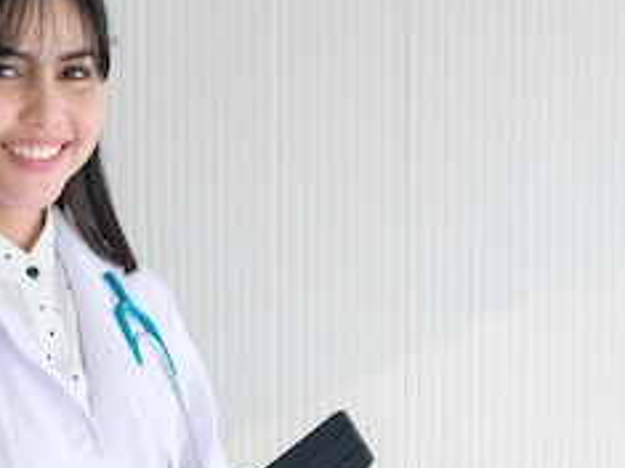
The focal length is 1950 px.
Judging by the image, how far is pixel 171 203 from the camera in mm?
2212

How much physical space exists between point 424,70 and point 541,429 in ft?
1.41

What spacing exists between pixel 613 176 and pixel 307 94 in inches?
14.2

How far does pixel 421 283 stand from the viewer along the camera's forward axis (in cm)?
222

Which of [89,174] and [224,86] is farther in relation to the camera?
[224,86]

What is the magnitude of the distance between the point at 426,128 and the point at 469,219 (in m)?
0.11

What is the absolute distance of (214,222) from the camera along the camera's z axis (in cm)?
221

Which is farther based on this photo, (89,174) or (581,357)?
(581,357)

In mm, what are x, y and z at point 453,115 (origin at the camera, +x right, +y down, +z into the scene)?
(160, -134, 2217)

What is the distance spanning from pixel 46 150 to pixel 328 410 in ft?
2.56

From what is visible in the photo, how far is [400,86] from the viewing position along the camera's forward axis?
2215 mm

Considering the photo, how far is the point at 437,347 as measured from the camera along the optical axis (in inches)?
87.6

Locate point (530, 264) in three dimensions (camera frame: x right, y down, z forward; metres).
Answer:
(0.25, 0.03, 2.22)

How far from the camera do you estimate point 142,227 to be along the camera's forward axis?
2214 mm

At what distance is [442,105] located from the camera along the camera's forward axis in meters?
2.22

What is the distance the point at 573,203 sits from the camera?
222cm

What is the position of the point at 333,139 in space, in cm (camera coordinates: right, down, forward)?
(2, -11, 222)

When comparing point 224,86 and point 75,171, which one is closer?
point 75,171

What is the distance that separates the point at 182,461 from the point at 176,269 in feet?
1.88

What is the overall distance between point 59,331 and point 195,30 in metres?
0.71

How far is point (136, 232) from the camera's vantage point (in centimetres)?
221
